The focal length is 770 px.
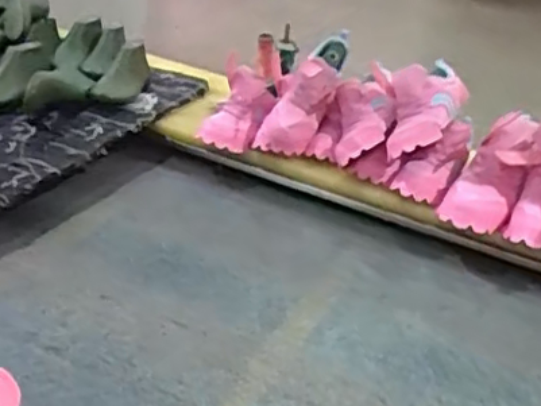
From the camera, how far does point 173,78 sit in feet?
4.740

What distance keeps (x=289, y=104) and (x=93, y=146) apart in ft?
1.028

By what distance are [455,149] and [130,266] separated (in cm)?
53.6

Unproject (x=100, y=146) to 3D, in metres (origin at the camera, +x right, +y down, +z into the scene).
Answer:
(-0.273, -0.089, 1.242)

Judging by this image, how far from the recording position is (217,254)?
3.532ft

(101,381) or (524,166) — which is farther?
(524,166)

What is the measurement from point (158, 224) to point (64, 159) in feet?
0.567

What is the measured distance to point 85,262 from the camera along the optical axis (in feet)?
3.309

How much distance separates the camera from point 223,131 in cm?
126.3

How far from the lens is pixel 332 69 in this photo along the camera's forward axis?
1.221 meters

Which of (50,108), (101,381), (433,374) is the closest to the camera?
(101,381)

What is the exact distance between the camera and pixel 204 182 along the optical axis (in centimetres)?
125.0

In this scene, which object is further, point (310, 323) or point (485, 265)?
point (485, 265)

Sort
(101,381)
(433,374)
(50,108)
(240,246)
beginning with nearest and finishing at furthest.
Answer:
(101,381) → (433,374) → (240,246) → (50,108)

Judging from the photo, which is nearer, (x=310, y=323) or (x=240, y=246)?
(x=310, y=323)

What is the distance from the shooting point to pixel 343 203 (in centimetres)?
122.8

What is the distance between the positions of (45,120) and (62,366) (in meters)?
0.541

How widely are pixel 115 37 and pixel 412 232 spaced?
25.61 inches

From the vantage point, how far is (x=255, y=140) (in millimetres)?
1249

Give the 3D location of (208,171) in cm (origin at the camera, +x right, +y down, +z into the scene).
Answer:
(-10.2, -4.8, 126.7)

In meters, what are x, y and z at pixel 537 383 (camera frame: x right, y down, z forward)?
(0.322, 0.219, 0.926)

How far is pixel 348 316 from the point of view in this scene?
98.8cm

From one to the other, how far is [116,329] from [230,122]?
469 mm
